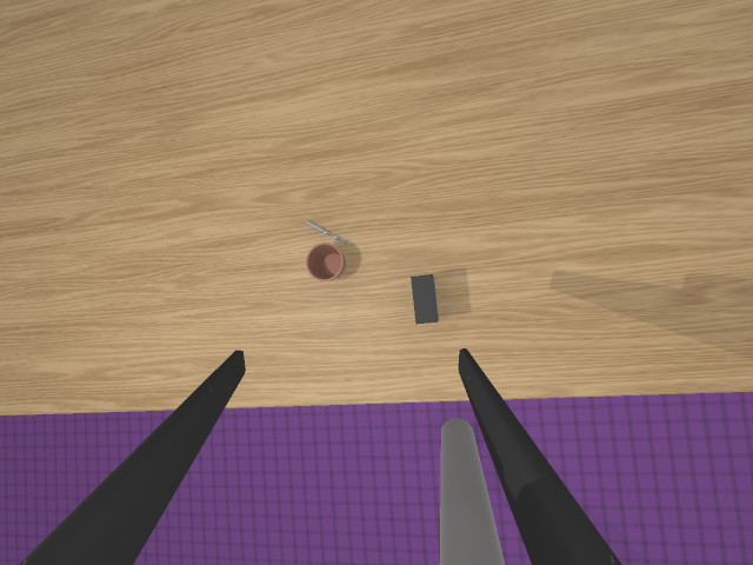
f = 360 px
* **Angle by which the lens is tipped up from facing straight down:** 11°
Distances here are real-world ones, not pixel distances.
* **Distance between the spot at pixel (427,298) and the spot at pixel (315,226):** 18.4 centimeters
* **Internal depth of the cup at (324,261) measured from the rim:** 3.7 centimeters
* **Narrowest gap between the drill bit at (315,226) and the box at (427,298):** 10.0 centimeters
